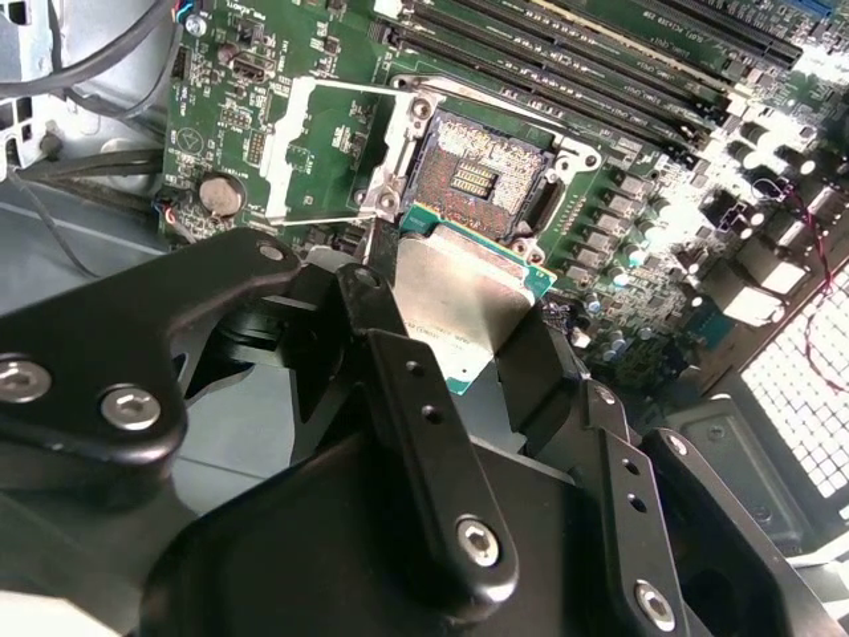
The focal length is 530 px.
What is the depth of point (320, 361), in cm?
10.8
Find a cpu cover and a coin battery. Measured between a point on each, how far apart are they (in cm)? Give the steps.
Cpu cover: at (325, 147), depth ≈ 24.6 cm
Coin battery: at (222, 195), depth ≈ 25.5 cm
Difference across the image ≈ 5.6 cm
Depth difference = 25.5 − 24.6 = 0.9 cm
Straight-line distance = √(difference across the image² + depth difference²) = √(5.6² + 0.9²) = 5.7 cm
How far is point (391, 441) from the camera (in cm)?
7.6
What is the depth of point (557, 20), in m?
0.210
